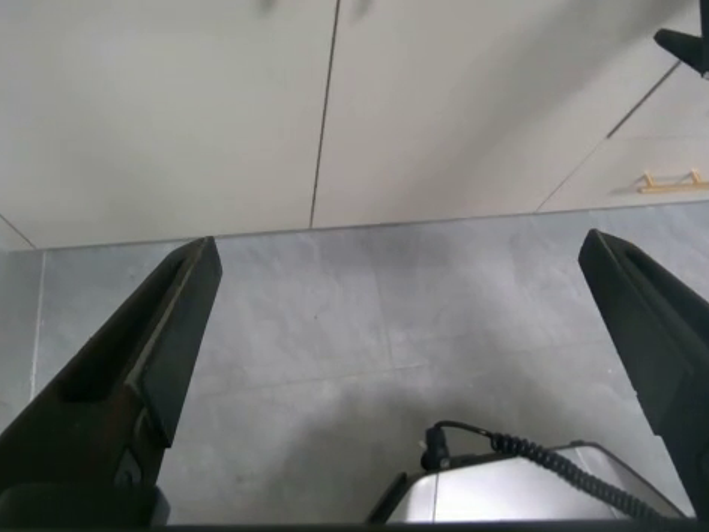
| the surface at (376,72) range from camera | 474 millimeters |
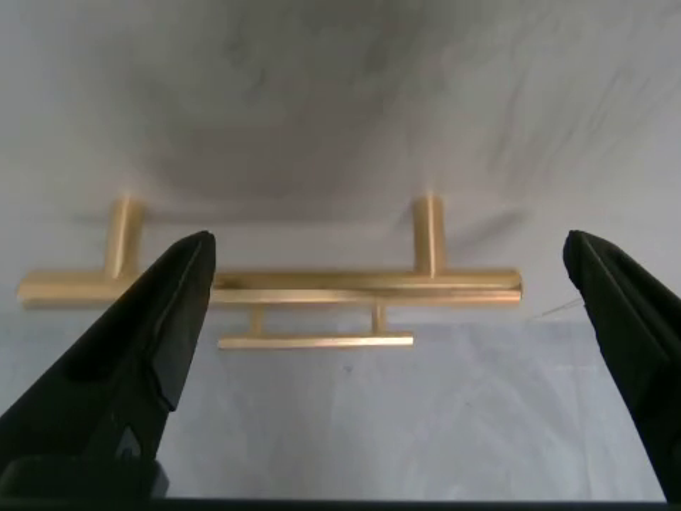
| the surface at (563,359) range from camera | 525 millimeters |
